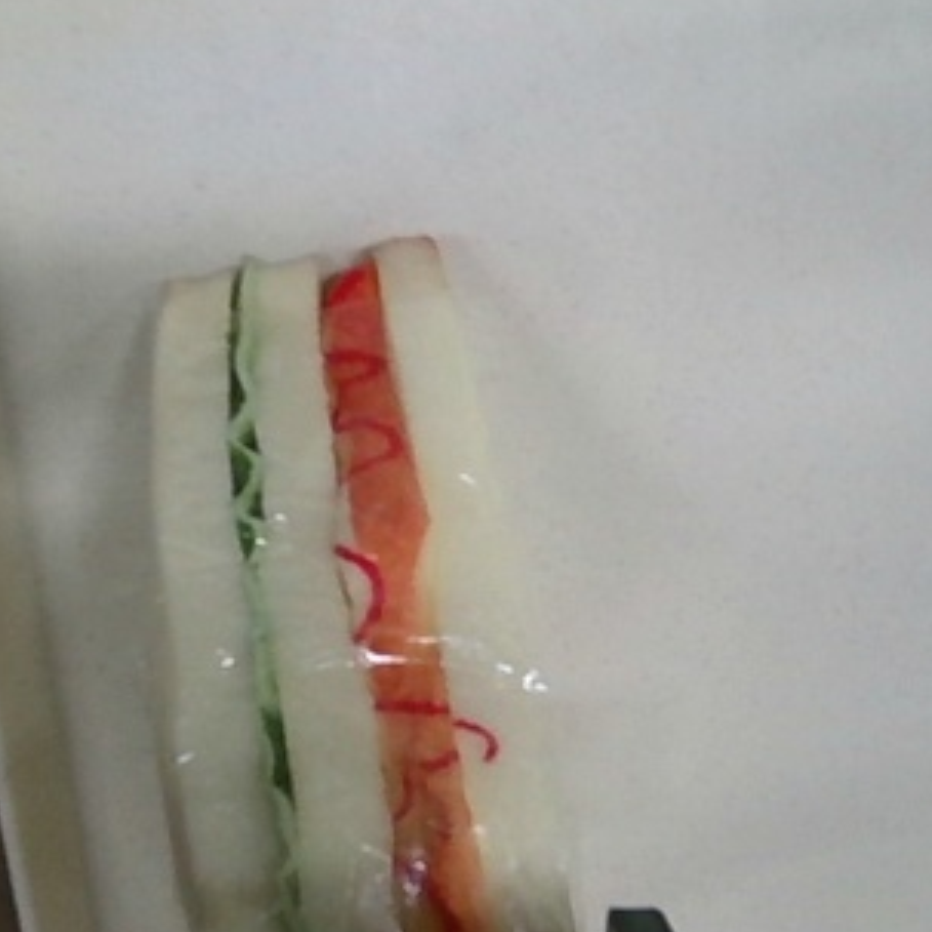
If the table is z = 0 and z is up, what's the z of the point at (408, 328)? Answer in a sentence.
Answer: Its height is 4.5 centimetres.
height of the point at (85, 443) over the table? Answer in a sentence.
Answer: Its height is 0.0 centimetres.
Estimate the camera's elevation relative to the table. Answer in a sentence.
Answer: The camera is at 21.1 centimetres.
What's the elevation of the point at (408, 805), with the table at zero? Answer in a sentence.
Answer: It's 9.0 centimetres up.
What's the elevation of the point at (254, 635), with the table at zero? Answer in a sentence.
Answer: Its height is 7.8 centimetres.
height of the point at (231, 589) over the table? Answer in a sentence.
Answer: It's 7.4 centimetres up.
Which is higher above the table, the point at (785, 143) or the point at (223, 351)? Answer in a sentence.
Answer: It's the point at (223, 351).
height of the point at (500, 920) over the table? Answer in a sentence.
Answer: It's 9.5 centimetres up.
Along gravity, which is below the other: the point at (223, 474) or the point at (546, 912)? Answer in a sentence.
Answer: The point at (223, 474) is lower.
